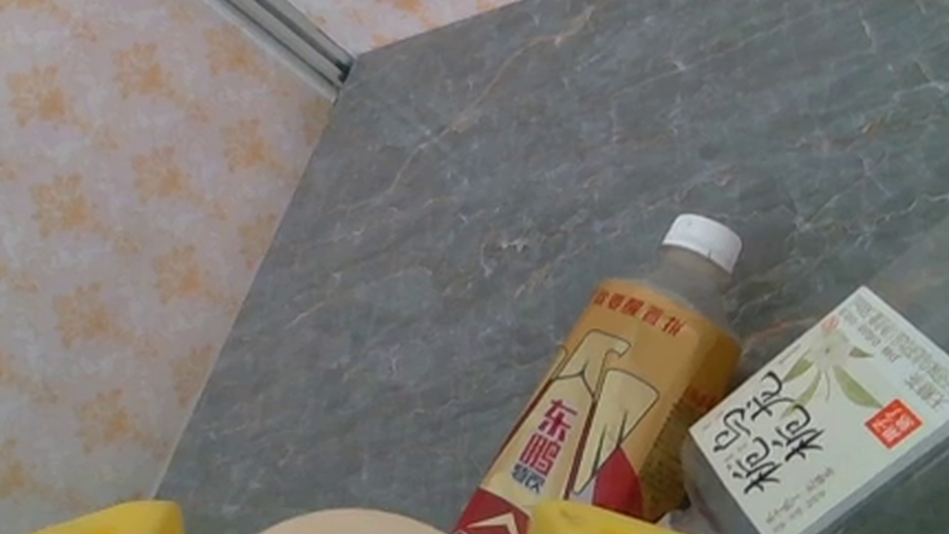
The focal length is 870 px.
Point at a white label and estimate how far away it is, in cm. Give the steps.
Position in the image: (861, 393)
Edges: (730, 491), (928, 343)
Size in the image = sqrt((928 - 730)^2 + (491 - 343)^2) = 247 px
Physical size: about 7.9 cm
Depth = focal length * physical size / size in the image = 870 * 7.9 / 247 = 27.8 cm
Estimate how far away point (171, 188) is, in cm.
79.0
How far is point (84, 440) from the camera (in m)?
0.73
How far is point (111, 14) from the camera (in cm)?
76.2
